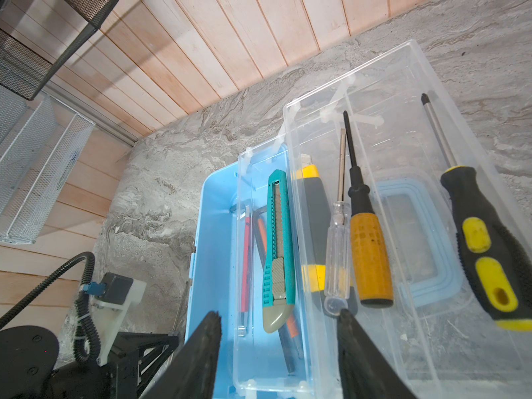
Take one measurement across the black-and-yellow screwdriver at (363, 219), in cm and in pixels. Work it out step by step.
Real size ≈ 15.0 cm
Endpoints: (349, 120), (377, 307)
Apparent size = √((377 − 349)² + (307 − 120)²) = 189 px
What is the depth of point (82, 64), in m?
0.588
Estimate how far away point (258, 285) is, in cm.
31.6
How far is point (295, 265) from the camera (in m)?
0.217
